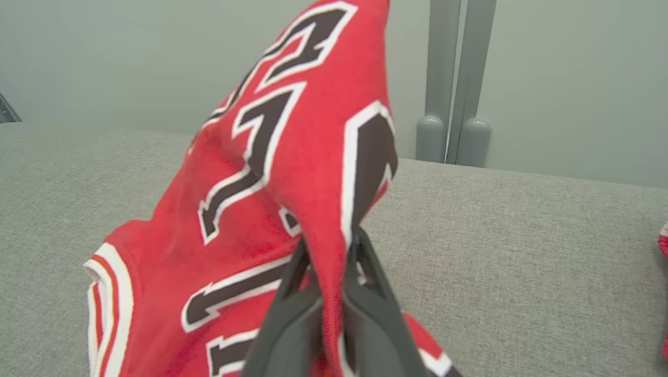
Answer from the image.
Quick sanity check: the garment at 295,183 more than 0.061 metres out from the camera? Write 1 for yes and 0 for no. 1
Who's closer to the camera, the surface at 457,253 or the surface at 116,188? surface at 457,253
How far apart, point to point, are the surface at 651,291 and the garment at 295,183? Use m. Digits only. 0.244
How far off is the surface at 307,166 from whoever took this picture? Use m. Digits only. 0.090
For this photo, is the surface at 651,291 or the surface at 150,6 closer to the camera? surface at 651,291
